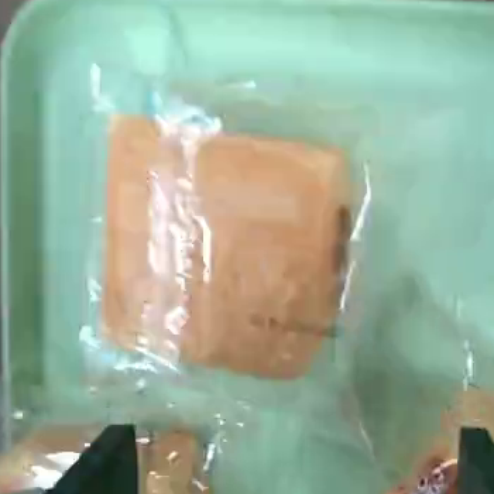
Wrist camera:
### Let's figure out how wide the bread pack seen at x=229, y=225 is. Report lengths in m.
About 0.087 m

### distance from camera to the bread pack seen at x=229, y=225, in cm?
About 18.6 cm

